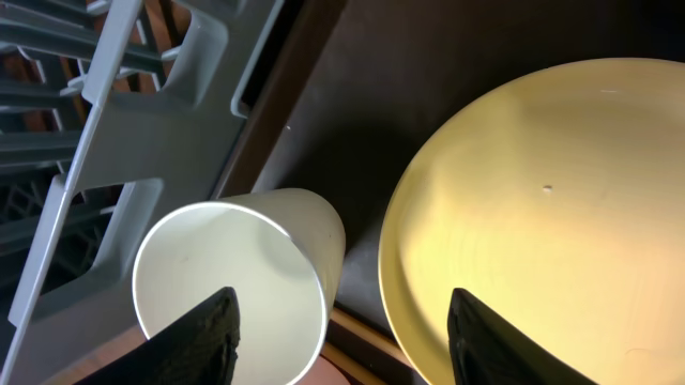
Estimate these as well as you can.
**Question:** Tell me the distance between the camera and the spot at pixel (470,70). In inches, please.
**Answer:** 7 inches

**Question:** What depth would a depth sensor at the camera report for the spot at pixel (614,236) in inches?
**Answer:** 7 inches

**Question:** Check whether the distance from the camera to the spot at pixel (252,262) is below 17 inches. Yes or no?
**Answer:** yes

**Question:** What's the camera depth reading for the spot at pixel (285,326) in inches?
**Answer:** 7 inches

